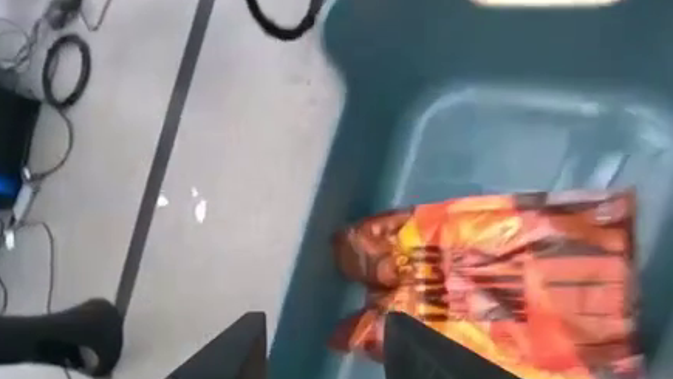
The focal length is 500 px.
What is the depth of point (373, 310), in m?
0.220
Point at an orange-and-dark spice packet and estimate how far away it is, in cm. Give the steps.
Position in the image: (505, 268)
Edge pixels: (367, 288), (636, 288)
Apparent size = 636 - 367 = 269 px
Actual size ≈ 10.1 cm
Distance from the camera = focal length * actual size / apparent size = 500 * 10.1 / 269 = 18.8 cm
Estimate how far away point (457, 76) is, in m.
0.214
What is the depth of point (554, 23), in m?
0.168
